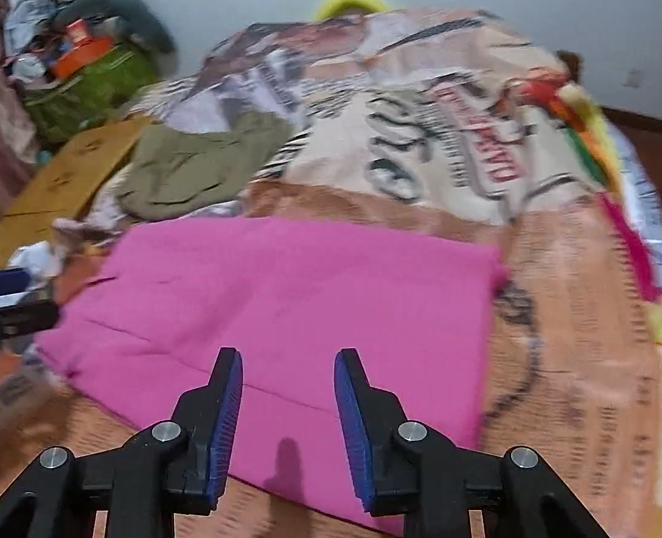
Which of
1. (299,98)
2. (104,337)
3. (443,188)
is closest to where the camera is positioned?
(104,337)

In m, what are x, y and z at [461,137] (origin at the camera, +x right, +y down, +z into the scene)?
(0.155, -0.151, 0.400)

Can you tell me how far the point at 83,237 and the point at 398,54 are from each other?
0.610 m

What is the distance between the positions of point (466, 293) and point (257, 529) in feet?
0.673

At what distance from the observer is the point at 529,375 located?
230 mm

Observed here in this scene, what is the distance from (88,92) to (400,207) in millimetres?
1555

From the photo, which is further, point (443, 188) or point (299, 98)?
point (299, 98)

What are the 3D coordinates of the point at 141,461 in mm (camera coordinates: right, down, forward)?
(-38, 40, 63)

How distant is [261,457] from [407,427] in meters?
0.111

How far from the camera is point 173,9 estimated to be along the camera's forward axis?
1.311 meters

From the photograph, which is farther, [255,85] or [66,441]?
[255,85]

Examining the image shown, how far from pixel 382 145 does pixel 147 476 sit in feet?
1.277

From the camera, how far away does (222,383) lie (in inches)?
3.83

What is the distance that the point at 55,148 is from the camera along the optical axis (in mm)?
1467

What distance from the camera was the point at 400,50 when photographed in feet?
1.954

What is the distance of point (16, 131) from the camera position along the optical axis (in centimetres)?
127.8

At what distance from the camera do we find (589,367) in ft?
0.720

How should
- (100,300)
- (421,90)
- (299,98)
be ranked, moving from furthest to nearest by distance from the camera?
1. (299,98)
2. (421,90)
3. (100,300)

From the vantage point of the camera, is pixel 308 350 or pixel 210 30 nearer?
pixel 308 350

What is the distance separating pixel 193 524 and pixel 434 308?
19.3cm

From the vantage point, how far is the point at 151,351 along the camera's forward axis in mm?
213

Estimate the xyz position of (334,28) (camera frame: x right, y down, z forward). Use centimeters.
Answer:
(2.4, -52.2, 69.8)

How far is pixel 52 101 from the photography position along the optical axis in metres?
1.260
